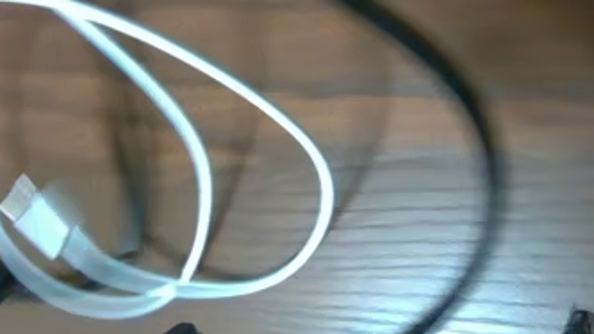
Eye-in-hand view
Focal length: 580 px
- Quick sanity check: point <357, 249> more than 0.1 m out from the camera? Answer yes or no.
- yes
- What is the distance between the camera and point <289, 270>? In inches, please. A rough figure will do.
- That's 7 in.
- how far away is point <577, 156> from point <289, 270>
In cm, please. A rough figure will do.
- The distance is about 9 cm.
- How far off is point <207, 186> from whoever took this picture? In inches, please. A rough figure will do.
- Roughly 8 in from the viewpoint.
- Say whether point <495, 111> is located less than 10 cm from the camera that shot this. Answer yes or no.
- no
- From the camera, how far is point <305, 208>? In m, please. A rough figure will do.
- Maybe 0.18 m.
